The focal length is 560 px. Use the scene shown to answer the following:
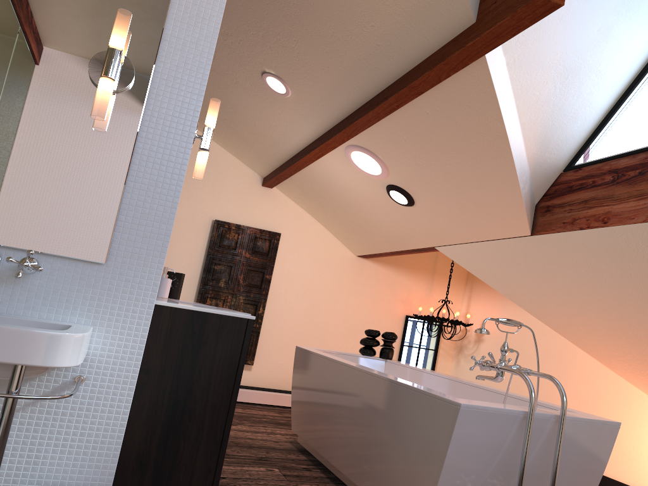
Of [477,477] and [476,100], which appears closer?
[477,477]

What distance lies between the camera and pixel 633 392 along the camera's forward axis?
3.97 m

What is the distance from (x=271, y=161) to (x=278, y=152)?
277mm

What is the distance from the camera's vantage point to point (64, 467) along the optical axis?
64.6 inches

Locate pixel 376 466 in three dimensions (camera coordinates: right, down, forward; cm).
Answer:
(25, 95, 265)

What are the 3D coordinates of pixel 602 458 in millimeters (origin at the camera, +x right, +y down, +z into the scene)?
(1182, 819, 2378)

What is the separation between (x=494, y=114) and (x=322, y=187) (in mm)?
2267

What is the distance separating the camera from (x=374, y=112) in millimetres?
3102

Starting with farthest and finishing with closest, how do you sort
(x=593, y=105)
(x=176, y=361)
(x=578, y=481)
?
(x=593, y=105) → (x=578, y=481) → (x=176, y=361)

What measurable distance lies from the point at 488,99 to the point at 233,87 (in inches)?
81.9

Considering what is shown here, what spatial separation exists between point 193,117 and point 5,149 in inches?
21.6

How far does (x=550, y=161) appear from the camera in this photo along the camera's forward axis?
3.10m

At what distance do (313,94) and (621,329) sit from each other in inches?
87.3

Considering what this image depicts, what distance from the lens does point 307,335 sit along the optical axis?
18.1ft

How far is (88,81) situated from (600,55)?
2324mm

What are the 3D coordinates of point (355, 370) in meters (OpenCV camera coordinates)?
(0.17, 0.57, 3.03)

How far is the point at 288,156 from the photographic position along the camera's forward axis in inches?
181

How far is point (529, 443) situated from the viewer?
2168 mm

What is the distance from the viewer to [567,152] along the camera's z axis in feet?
10.1

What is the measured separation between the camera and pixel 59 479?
1635mm

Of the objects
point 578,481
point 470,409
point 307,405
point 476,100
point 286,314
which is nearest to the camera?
point 470,409

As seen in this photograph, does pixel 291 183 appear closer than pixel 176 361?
No
